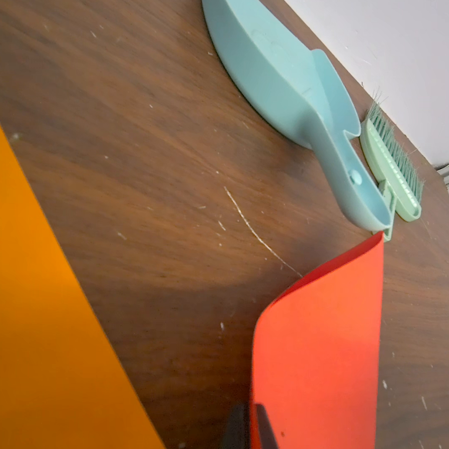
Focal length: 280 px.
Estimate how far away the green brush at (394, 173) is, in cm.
30.0
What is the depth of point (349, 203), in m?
0.143
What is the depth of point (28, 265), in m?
0.077
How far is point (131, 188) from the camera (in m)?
0.106
